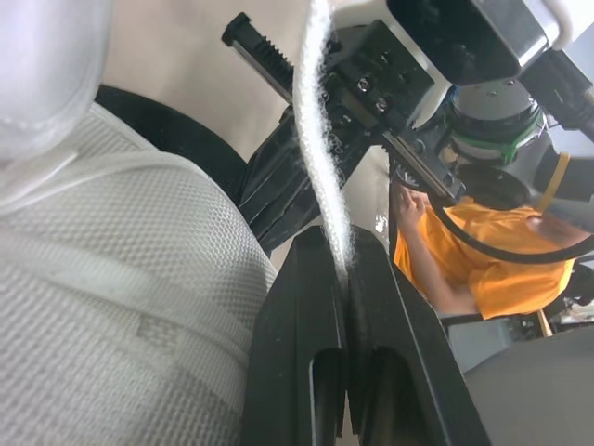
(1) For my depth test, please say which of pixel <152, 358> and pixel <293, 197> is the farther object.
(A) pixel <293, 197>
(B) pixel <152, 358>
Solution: (A) pixel <293, 197>
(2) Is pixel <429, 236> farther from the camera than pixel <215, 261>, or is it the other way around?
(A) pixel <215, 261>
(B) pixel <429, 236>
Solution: (B) pixel <429, 236>
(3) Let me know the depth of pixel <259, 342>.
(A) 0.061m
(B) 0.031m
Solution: (A) 0.061m
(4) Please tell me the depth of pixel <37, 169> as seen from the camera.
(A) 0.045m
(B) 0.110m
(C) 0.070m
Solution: (C) 0.070m
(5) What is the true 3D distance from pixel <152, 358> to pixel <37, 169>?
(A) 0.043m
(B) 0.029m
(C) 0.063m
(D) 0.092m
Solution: (A) 0.043m
